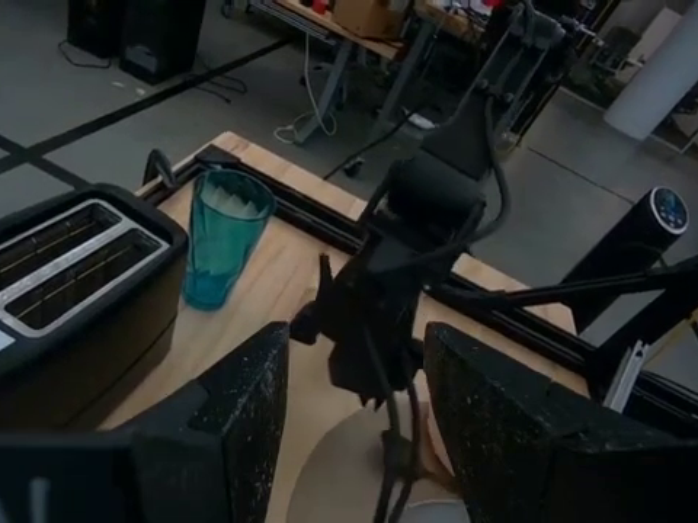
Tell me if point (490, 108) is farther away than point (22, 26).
no

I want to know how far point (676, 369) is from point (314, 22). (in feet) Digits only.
9.2

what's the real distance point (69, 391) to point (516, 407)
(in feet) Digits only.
1.2

